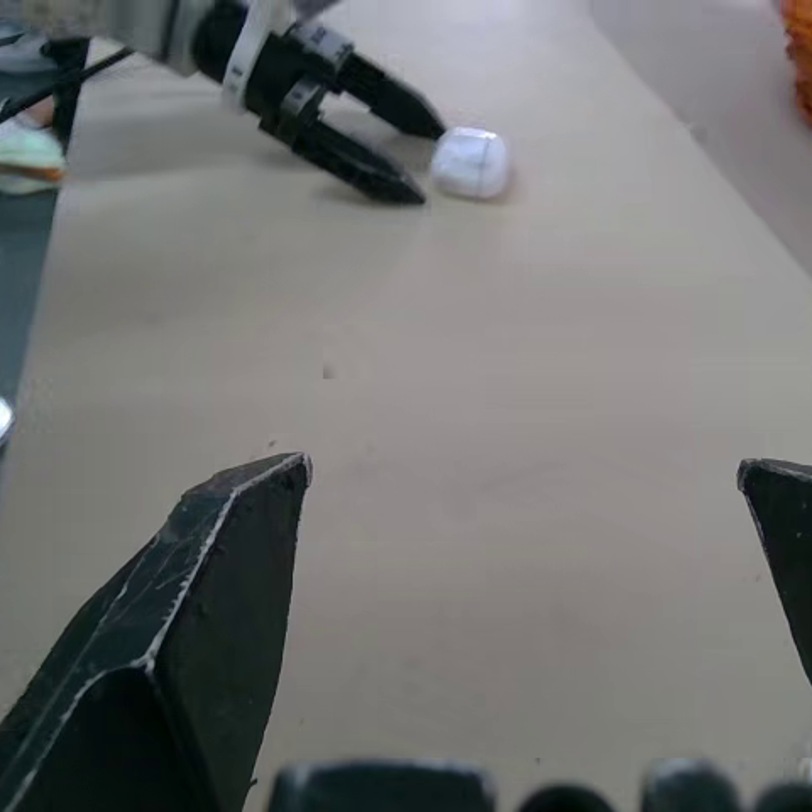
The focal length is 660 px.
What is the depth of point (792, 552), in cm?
8.9
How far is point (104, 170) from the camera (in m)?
0.351
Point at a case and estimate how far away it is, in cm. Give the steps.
Location: (472, 161)
Edge pixels: (432, 157), (511, 170)
Apparent size = sqrt((511 - 432)**2 + (170 - 157)**2) = 80 px
True size ~ 4.4 cm
Depth = focal length * true size / apparent size = 660 * 4.4 / 80 = 36.3 cm
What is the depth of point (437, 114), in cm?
42.0
